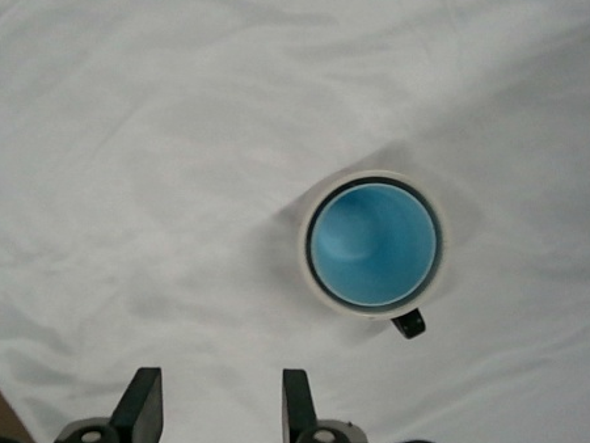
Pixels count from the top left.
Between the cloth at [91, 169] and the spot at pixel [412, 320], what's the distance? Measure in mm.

about 267 mm

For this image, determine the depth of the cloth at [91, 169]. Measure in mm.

about 376 mm

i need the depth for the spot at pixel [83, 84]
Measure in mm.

about 363 mm

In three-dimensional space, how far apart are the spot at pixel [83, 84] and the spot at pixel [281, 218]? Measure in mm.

about 178 mm

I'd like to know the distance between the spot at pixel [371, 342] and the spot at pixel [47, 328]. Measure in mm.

about 262 mm

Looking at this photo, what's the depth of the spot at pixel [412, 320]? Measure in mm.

about 383 mm

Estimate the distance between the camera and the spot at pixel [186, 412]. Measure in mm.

about 413 mm

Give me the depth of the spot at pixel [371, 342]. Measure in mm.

about 411 mm

